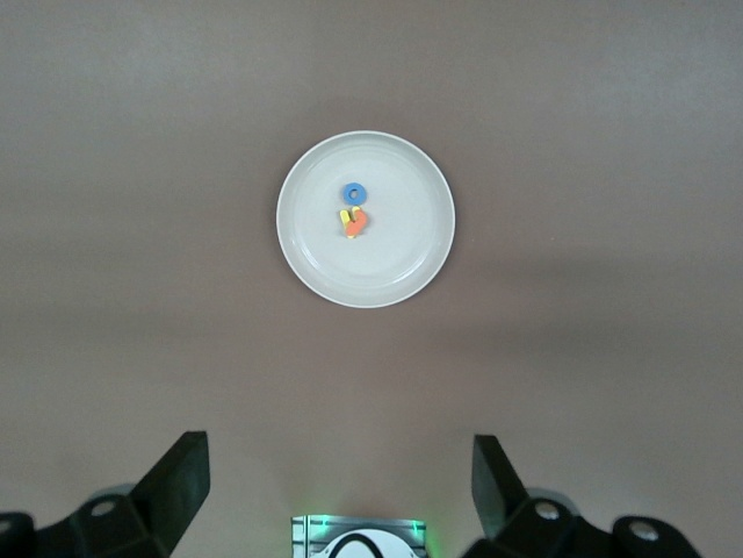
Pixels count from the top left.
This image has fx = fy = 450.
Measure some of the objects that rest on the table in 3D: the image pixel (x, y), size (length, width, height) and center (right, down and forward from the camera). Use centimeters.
- white plate: [406, 240]; [19.4, 19.4, 1.8]; [-0.7, -6.4, 51.3] cm

